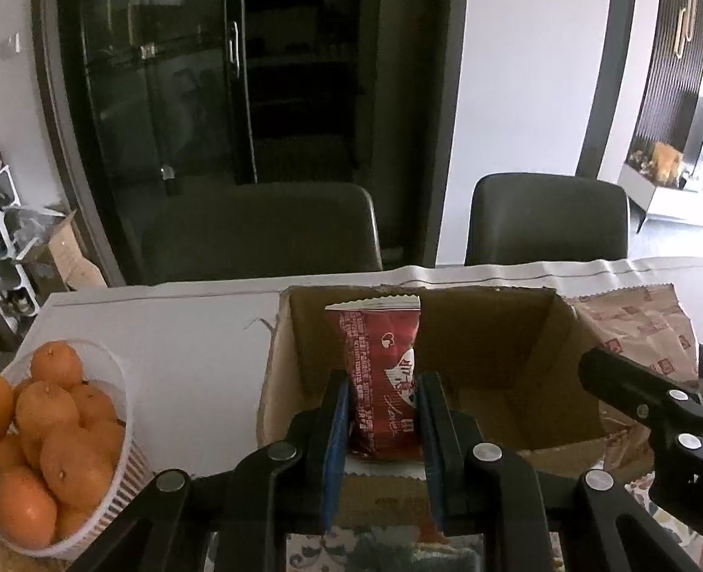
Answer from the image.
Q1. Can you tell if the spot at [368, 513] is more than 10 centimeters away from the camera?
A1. yes

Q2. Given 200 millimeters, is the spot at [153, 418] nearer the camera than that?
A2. no

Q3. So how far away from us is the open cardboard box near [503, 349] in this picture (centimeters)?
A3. It's about 33.0 centimeters away.

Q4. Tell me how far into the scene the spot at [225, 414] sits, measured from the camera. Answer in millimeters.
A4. Estimated at 372 millimeters.

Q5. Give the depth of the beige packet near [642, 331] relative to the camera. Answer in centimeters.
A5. 11.6 centimeters or so.

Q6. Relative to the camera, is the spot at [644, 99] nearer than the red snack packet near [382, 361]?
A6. no

